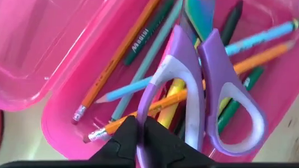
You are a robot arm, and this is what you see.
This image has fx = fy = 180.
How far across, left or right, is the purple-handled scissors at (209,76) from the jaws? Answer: right by 3.3 centimeters
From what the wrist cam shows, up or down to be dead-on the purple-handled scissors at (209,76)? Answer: up
